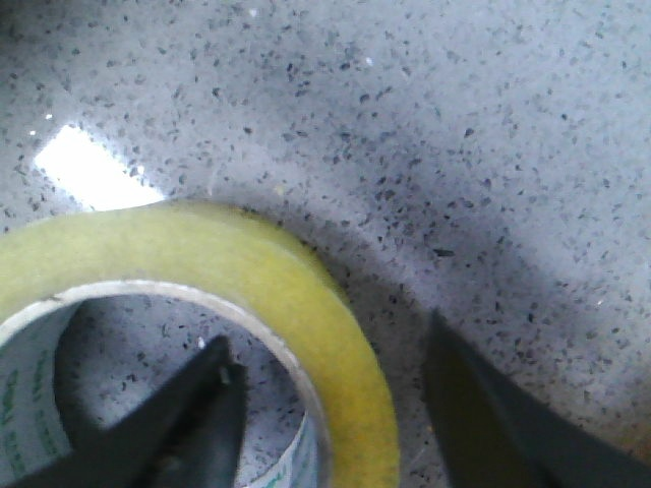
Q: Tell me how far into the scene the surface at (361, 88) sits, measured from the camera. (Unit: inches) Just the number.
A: 5.8
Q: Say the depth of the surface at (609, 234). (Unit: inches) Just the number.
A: 6.2
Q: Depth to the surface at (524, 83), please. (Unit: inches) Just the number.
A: 6.0
